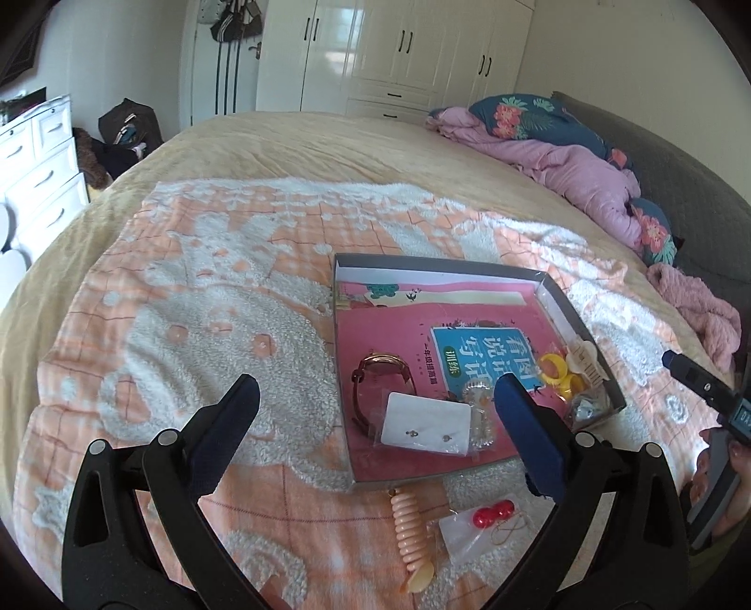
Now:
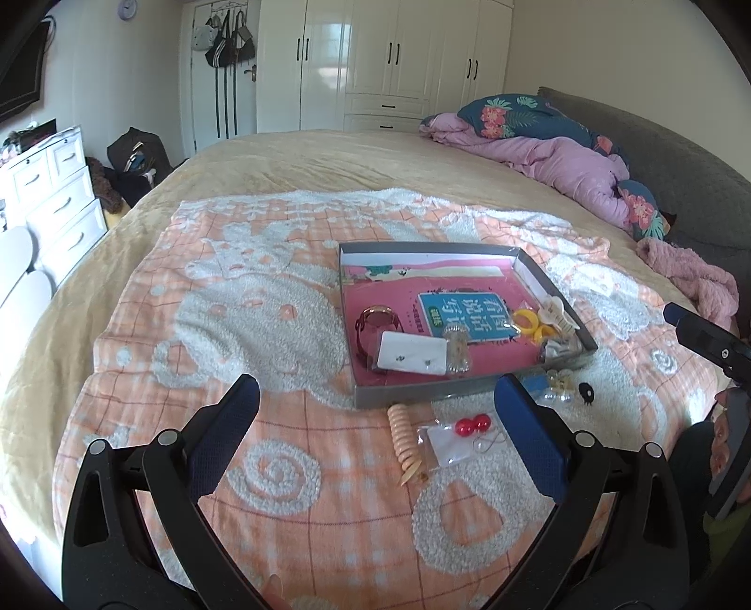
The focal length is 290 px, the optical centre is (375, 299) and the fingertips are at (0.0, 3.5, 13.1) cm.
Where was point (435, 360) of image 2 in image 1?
[456, 435]
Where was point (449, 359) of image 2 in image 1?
[472, 431]
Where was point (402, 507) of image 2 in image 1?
[404, 607]
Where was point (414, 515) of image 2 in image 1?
out of view
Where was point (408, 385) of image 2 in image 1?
[420, 471]
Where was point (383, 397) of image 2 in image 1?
[387, 484]
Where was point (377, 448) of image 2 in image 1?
[377, 545]
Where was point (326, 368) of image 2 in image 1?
[312, 431]
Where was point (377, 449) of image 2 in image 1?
[377, 546]
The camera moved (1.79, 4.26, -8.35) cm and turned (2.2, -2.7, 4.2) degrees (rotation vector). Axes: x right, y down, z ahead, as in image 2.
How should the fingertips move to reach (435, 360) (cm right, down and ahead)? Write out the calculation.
Same point in image 1: (456, 435)
Lens distortion: too large to triangulate
Depth ≈ 26.3 cm
Right of the camera ≈ 5.7 cm
Down from the camera ≈ 5.7 cm
From the fingertips = (right, down, depth) - fingertips = (5.7, 5.7, 26.3) - (0.0, 3.5, 13.1) = (5.7, 2.2, 13.2) cm
Between the fingers? no
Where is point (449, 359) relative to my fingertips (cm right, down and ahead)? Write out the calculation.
Same point in image 1: (472, 431)
Lens distortion: too large to triangulate
Depth ≈ 27.1 cm
Right of the camera ≈ 7.2 cm
Down from the camera ≈ 5.8 cm
From the fingertips = (right, down, depth) - fingertips = (7.2, 5.8, 27.1) - (0.0, 3.5, 13.1) = (7.2, 2.3, 14.0) cm
Between the fingers? no
